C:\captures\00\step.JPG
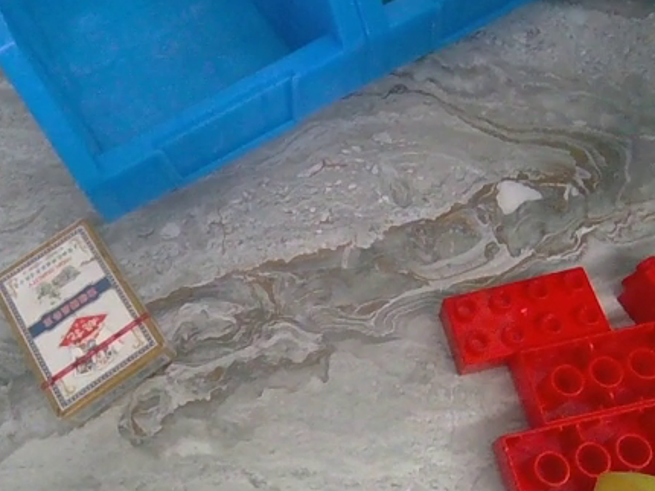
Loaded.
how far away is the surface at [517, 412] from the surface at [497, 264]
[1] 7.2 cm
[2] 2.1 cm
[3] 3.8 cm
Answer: 1
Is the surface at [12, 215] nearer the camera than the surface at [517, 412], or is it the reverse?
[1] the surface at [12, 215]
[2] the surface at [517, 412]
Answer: 2
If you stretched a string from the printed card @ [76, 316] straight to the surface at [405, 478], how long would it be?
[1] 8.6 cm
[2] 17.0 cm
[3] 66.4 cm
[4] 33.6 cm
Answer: 2
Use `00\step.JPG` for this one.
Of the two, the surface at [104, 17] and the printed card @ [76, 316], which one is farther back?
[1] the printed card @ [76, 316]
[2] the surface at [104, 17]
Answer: 2
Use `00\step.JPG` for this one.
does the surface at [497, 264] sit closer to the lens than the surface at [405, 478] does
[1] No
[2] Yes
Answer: 1
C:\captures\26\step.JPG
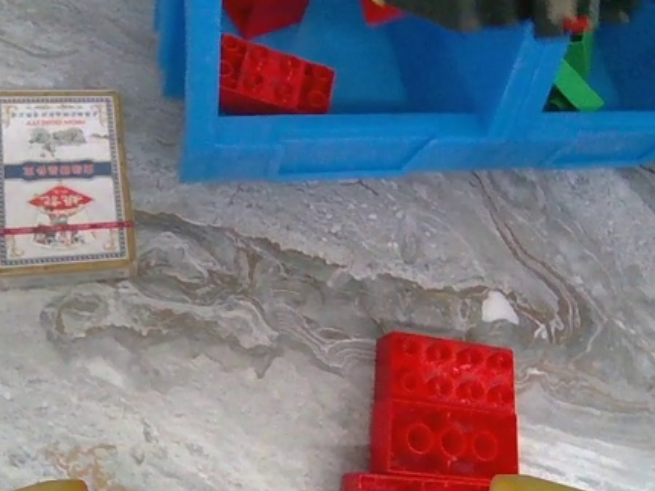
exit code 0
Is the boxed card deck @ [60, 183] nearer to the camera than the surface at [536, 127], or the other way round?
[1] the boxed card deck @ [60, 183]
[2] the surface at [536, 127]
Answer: 1
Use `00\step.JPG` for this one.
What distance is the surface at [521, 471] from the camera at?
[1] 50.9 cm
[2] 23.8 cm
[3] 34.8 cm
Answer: 2
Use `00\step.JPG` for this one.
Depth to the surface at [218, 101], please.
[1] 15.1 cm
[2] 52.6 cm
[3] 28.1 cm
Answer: 3
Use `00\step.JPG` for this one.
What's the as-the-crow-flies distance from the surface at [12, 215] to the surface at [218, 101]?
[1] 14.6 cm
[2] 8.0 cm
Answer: 1
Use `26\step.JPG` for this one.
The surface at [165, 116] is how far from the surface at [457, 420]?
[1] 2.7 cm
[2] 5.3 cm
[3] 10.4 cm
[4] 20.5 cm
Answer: 4
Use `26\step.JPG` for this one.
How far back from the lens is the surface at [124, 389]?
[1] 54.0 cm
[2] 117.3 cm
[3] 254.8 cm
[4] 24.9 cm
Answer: 4
